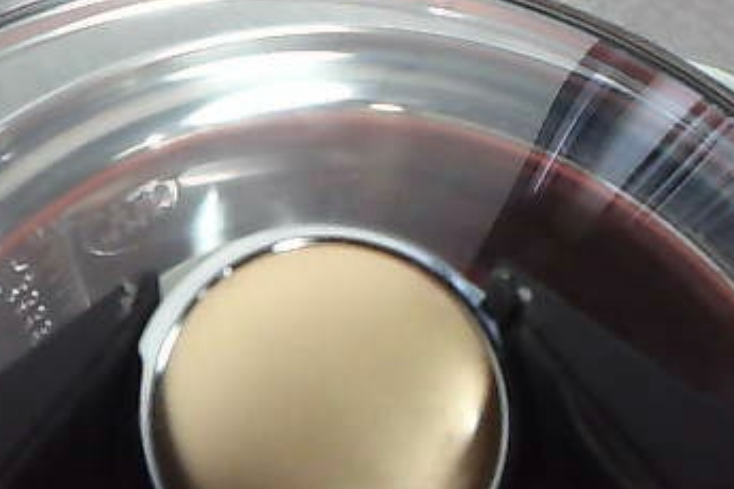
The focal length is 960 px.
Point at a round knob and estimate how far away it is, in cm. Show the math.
Location: (330, 411)
Edge pixels: (152, 418), (503, 418)
Size in the image = 503 - 152 = 351 px
True size ≈ 3.7 cm
Distance from the camera = focal length * true size / size in the image = 960 * 3.7 / 351 = 10.1 cm
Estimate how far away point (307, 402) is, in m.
0.101
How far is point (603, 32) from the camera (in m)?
0.185
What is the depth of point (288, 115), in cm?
18.5
